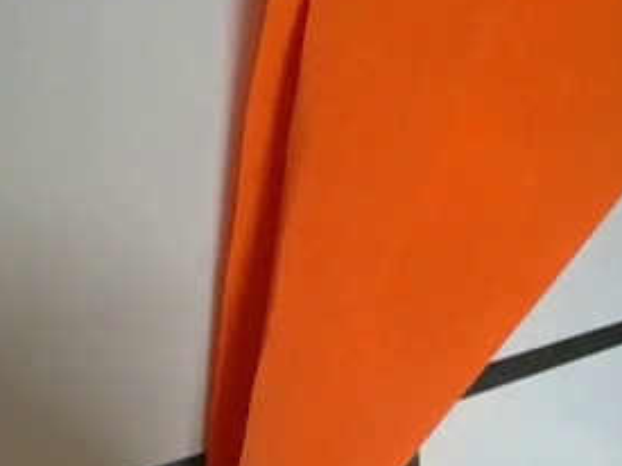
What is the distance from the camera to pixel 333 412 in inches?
4.26

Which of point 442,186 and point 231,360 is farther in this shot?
point 442,186

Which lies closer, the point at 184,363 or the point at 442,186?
the point at 184,363

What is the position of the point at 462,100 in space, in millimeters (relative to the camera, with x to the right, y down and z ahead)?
(20, -17, 122)

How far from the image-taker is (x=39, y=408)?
0.279 feet

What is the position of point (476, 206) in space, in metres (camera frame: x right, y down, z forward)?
(0.022, -0.003, 0.124)

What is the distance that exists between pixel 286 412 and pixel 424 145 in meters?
0.039

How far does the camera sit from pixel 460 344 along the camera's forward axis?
4.83 inches

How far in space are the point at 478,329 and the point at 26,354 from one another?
65 mm

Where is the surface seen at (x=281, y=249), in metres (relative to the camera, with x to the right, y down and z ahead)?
(-0.003, 0.002, 0.102)

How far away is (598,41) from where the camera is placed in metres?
0.139

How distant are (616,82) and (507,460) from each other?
2.35 inches

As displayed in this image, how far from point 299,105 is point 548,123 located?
4.7 cm

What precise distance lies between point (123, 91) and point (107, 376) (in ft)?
0.095

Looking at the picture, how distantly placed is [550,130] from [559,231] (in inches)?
0.59

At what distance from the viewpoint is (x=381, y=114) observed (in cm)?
11.1

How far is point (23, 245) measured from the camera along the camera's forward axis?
83mm

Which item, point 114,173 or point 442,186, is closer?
point 114,173

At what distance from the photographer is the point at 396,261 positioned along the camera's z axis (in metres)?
0.114

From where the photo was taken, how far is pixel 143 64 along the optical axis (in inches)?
3.60

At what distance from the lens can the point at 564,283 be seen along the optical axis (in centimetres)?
14.1
